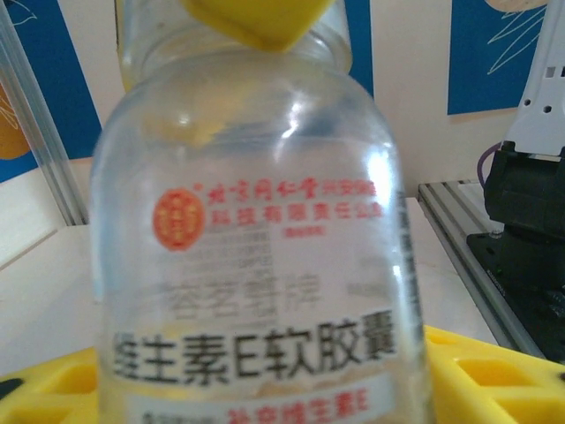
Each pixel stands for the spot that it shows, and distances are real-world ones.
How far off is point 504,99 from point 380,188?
651mm

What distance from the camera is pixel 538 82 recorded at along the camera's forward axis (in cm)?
29.3

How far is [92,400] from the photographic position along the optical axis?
5.7 centimetres

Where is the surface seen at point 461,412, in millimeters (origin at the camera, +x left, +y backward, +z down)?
(-32, -63, 36)

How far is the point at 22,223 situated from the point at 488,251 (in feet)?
2.565

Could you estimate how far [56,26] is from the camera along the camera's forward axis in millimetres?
625

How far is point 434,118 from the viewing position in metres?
0.606

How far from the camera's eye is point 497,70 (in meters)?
0.560

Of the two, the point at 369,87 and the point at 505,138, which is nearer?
the point at 505,138

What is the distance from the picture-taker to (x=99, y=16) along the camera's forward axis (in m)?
0.612

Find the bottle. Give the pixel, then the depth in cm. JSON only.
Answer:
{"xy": [256, 246], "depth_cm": 5.8}

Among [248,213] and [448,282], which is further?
[448,282]

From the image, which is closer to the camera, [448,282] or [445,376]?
[445,376]

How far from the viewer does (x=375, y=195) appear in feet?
0.210

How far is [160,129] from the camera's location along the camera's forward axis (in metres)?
0.061

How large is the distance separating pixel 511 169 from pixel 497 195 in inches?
1.05

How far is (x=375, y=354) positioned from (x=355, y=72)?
599 millimetres

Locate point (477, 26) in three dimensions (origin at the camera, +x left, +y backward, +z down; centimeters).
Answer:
(-30.3, -53.6, -28.9)
